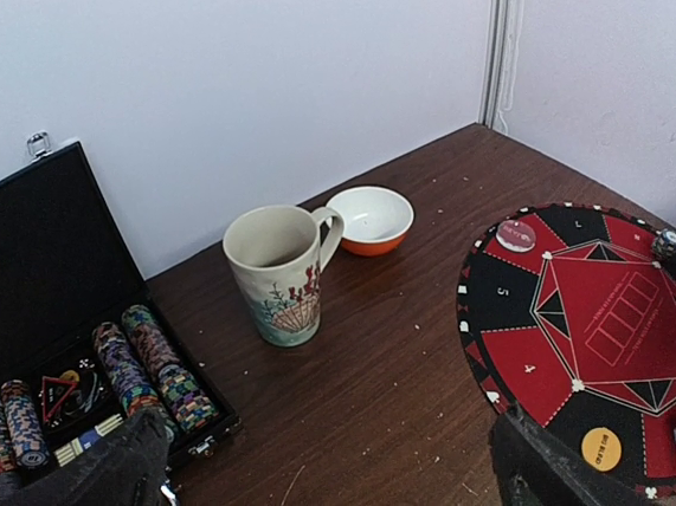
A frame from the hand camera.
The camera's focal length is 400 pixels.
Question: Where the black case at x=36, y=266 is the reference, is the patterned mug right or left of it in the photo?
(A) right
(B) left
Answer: A

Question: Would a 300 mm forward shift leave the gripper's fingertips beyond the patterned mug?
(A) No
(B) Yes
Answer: B

